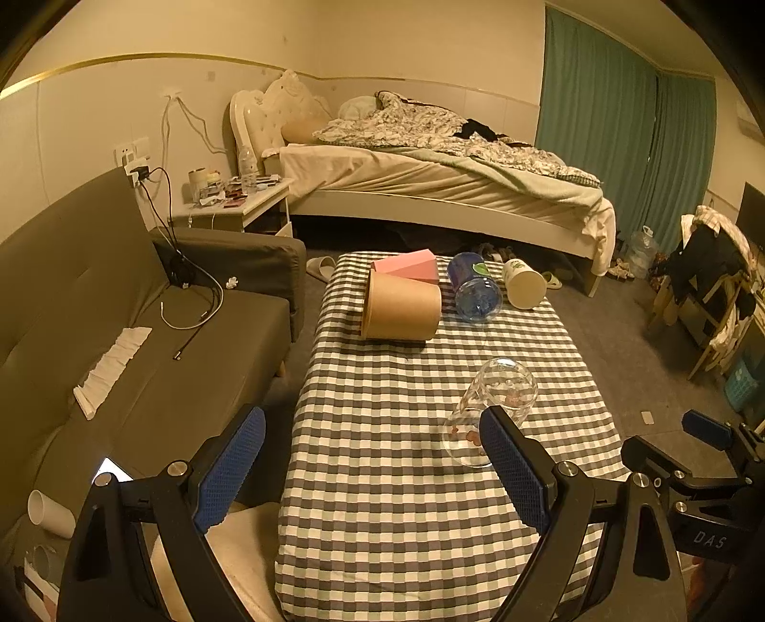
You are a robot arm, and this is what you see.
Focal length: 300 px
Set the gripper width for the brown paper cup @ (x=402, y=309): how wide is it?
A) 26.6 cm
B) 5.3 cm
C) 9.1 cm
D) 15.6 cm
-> C
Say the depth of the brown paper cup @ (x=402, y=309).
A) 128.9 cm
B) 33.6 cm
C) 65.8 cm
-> B
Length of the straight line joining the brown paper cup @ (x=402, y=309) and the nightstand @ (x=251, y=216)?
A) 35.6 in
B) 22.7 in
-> A
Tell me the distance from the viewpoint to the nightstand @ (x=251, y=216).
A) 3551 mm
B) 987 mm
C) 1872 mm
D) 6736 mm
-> B
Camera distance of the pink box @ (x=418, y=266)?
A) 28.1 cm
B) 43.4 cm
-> B
